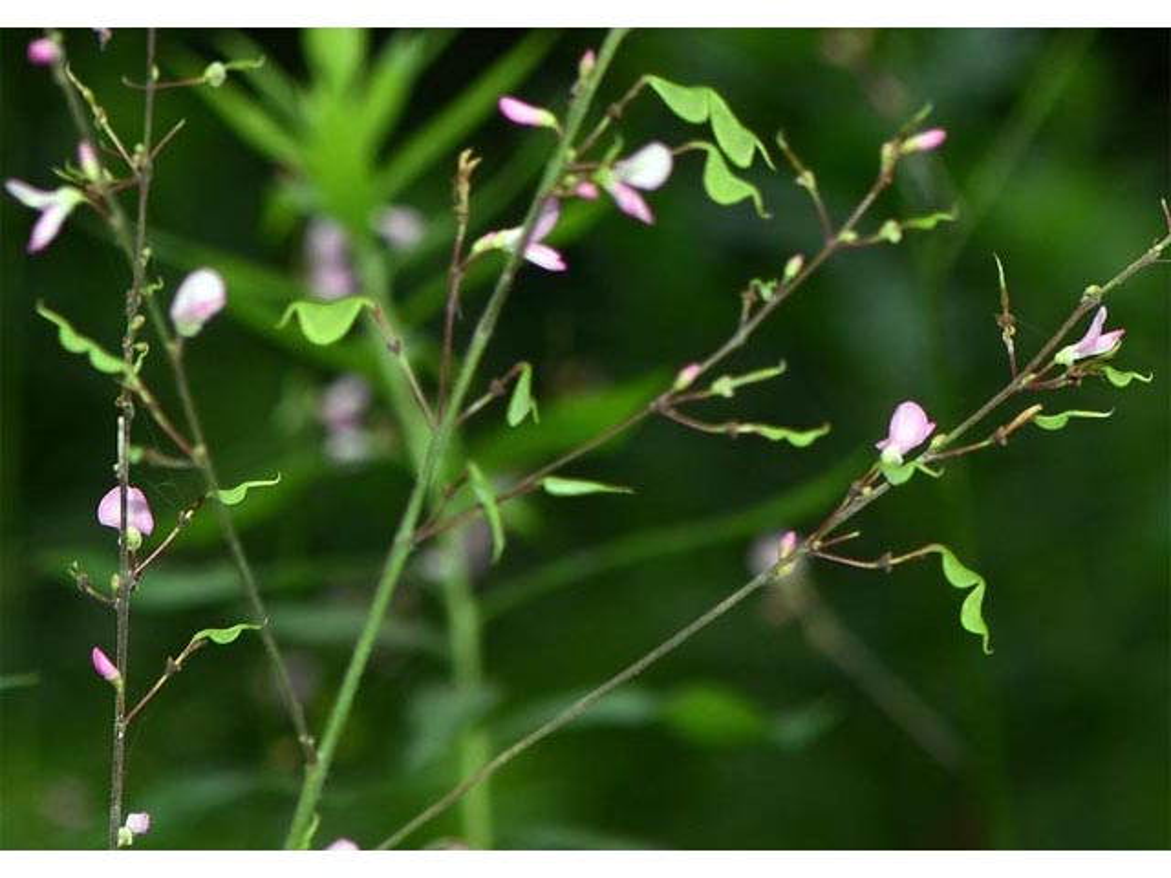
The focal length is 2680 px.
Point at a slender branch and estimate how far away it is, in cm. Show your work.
Pixel: (429, 469)
Edges: (286, 842), (615, 30)
Apparent size = √((615 - 286)² + (842 - 30)²) = 876 px
Actual size ≈ 9.8 cm
Distance = focal length × actual size / apparent size = 2680 × 9.8 / 876 = 30.0 cm
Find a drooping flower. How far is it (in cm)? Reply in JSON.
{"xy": [533, 244], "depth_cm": 30.9}
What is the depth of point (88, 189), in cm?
29.7
